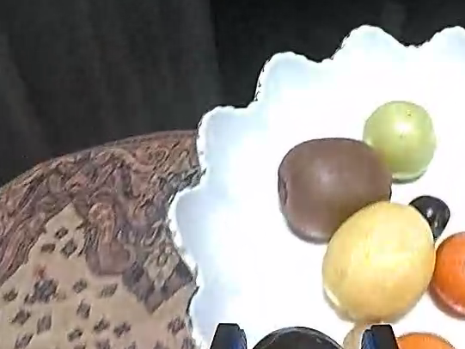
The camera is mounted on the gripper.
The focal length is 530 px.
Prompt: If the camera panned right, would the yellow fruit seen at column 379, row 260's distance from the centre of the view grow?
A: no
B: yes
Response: A

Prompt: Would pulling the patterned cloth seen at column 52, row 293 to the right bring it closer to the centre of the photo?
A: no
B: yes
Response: B

